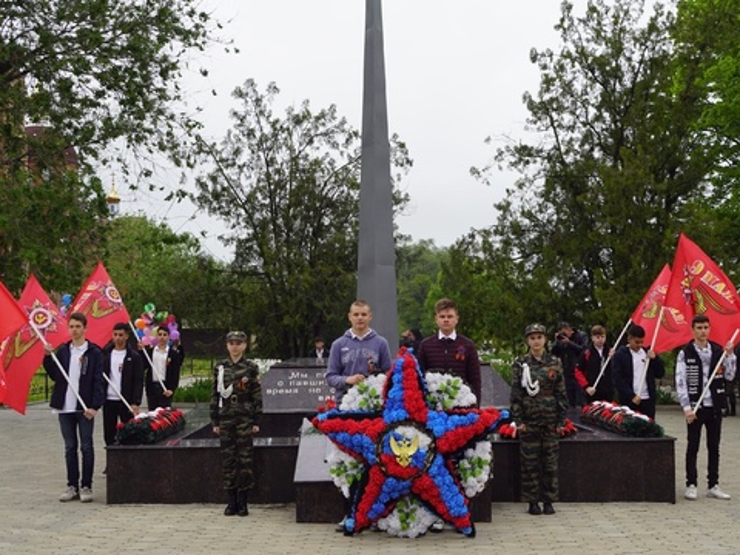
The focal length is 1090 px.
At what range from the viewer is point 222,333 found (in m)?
34.2

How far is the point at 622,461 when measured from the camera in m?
11.3

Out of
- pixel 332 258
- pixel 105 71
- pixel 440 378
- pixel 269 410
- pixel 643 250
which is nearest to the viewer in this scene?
pixel 440 378

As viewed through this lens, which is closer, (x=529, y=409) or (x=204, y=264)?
(x=529, y=409)

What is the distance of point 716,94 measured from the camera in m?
28.5

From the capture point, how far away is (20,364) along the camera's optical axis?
11959 mm

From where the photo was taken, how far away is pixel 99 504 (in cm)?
1126

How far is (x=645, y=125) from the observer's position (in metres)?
28.9

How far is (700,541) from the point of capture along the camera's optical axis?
8.93 m

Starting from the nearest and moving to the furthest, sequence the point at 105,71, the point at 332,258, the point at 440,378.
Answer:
the point at 440,378 → the point at 105,71 → the point at 332,258

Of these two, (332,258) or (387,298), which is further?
(332,258)

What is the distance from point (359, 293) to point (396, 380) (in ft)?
20.9

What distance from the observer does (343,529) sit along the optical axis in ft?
31.1

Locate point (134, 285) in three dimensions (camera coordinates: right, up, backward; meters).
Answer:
(-12.88, -0.46, -59.90)

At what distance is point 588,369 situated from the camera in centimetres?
1580

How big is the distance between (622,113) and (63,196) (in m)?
15.4

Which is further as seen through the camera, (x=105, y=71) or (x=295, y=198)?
(x=295, y=198)

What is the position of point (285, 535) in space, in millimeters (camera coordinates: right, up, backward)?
(-721, -2218, -9372)

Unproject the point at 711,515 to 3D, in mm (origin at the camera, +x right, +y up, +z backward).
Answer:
(3242, -2261, -10294)

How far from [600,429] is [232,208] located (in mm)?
22062

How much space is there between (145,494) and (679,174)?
21517 millimetres

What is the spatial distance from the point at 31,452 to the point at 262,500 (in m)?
6.68

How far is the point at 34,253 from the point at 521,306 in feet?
45.6
